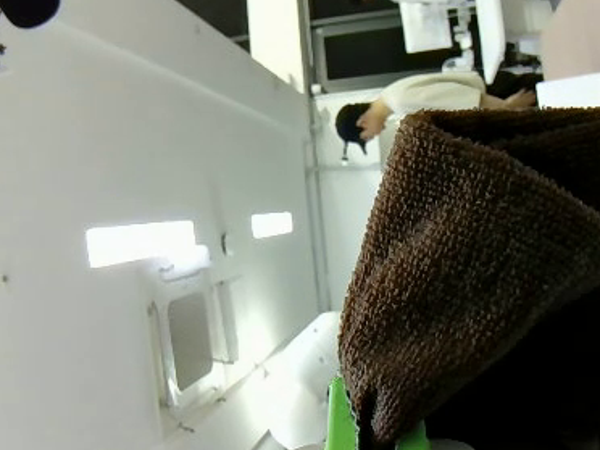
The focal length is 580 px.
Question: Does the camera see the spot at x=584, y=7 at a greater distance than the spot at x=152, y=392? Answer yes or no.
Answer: No

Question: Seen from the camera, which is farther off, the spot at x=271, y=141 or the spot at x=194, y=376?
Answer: The spot at x=271, y=141

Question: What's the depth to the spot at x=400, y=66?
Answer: 6.01 meters

